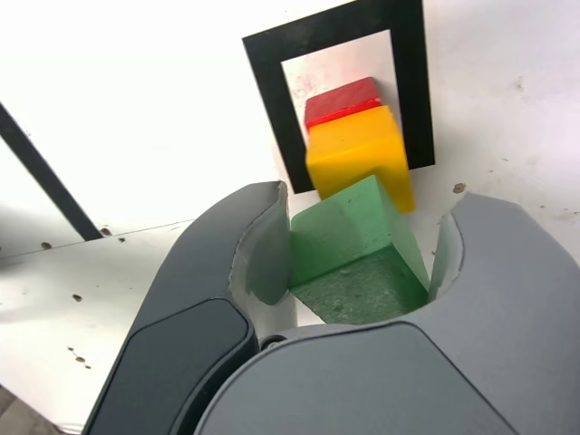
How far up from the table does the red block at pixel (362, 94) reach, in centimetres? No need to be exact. 4 centimeters
